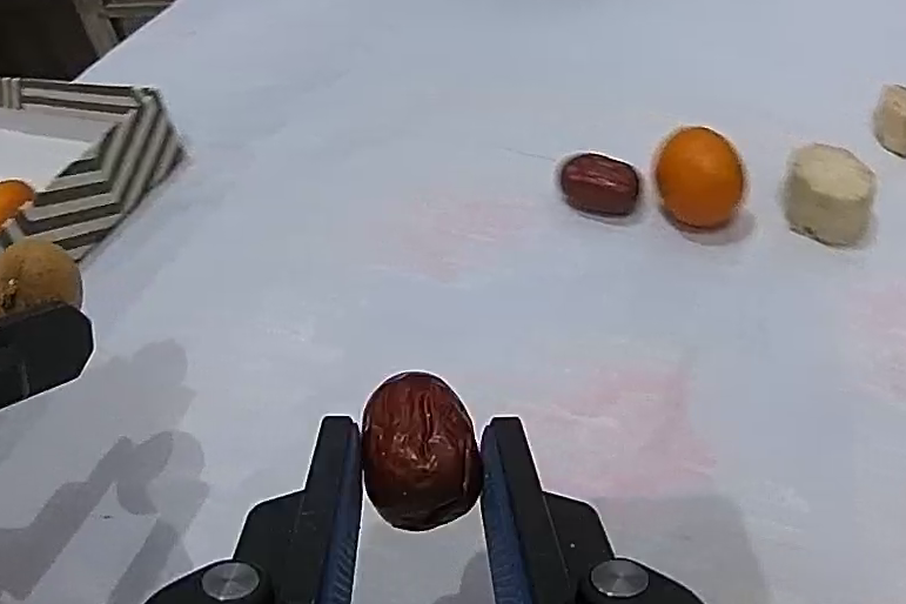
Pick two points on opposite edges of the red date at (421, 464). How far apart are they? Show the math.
Real size ≈ 2.7 cm
Edge pixels: (421, 373), (421, 531)
Apparent size = 531 − 373 = 158 px
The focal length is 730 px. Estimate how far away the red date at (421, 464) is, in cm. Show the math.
Depth = focal length × real size ÷ apparent size = 730 × 2.7 ÷ 158 = 12.5 cm
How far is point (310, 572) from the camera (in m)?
0.08
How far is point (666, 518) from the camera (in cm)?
15.7
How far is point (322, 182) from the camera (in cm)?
28.1
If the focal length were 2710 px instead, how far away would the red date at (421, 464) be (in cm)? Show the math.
Depth = focal length × real size ÷ apparent size = 2710 × 2.7 ÷ 158 = 46.3 cm
